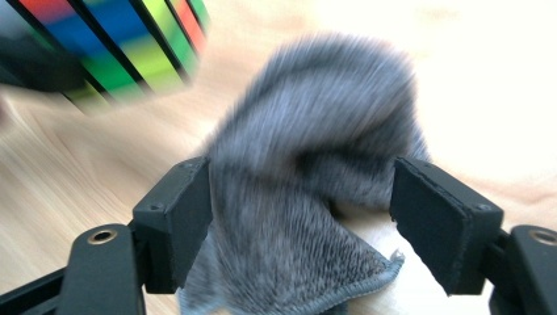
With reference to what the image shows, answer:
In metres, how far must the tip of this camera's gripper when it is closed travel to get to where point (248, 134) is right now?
0.041

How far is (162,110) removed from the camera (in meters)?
0.263

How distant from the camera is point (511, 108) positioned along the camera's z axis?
0.672 ft

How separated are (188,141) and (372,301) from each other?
6.88 inches

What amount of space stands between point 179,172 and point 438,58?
0.251 metres

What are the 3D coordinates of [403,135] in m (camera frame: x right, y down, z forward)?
(0.071, -0.012, 0.161)

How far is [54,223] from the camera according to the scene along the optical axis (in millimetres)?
207

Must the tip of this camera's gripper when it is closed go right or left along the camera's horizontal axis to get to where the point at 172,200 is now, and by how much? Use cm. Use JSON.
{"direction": "left", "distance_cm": 3.4}

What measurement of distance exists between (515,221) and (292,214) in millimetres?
126

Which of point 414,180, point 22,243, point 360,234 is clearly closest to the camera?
point 414,180

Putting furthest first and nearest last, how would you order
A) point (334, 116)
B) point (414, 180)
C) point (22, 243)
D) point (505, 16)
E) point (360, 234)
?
point (505, 16), point (22, 243), point (360, 234), point (334, 116), point (414, 180)

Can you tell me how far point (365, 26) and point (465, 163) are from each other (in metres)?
0.178

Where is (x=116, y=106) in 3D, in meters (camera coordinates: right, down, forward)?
(-0.158, -0.049, 0.278)

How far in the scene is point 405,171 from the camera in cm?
9.2

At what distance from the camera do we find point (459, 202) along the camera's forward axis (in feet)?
0.224

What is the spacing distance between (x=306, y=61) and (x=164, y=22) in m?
0.066

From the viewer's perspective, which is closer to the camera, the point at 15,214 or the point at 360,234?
the point at 360,234

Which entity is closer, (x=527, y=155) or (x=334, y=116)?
(x=334, y=116)

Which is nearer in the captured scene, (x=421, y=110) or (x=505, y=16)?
(x=421, y=110)

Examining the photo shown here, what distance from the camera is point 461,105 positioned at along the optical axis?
21.3 cm

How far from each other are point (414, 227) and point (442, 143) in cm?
13.5

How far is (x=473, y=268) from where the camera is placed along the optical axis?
0.221 ft

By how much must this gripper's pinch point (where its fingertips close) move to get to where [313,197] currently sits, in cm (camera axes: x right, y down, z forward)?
(1.2, 1.7, 5.4)

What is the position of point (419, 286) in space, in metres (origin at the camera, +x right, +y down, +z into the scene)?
(0.074, 0.067, 0.147)

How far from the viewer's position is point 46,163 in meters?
0.246

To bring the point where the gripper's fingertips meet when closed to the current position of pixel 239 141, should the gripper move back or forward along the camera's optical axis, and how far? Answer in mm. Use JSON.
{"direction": "forward", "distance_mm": 29}

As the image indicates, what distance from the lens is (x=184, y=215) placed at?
7.5 cm
